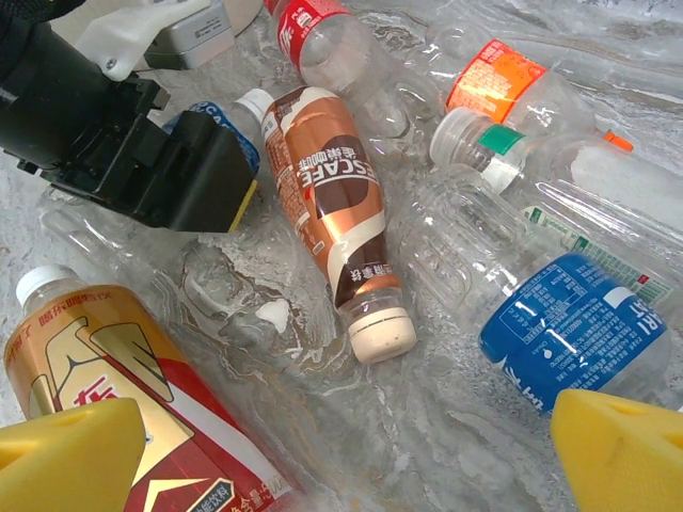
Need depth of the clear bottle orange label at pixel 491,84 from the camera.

I'd estimate 263 mm.

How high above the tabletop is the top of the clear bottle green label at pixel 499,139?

Its top is 48 mm up.

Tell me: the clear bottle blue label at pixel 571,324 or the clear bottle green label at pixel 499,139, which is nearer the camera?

The clear bottle blue label is the nearer one.

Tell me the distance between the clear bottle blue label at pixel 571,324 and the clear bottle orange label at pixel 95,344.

Estimated: 193 mm.

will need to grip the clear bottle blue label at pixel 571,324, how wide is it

Around 58 mm, I'd say.

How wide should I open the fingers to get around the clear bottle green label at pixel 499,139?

Close to 17 mm.

